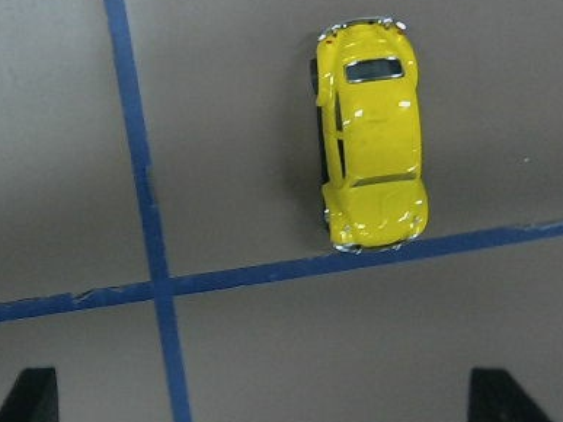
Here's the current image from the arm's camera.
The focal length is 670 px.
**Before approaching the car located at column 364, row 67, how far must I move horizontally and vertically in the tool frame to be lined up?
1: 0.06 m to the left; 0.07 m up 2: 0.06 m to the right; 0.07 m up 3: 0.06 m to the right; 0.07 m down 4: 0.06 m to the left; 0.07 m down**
2

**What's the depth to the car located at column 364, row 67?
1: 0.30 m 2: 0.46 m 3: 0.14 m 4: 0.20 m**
1

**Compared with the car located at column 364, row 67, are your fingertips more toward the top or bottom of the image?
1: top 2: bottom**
2

